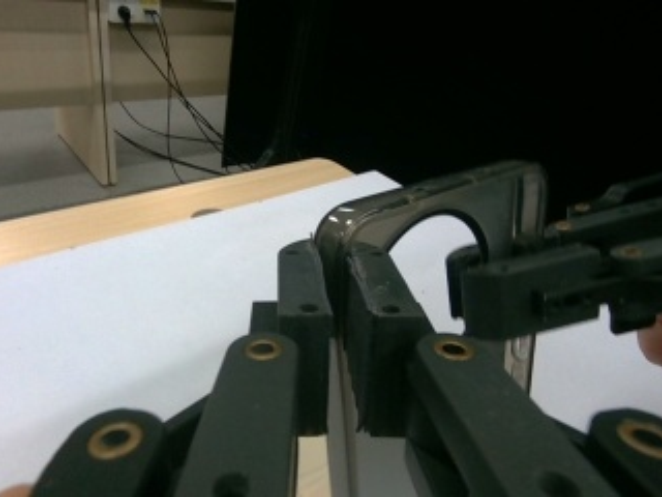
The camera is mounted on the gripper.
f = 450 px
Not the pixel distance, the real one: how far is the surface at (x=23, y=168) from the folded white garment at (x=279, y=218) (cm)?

This image doesn't seem to have a folded white garment in it.

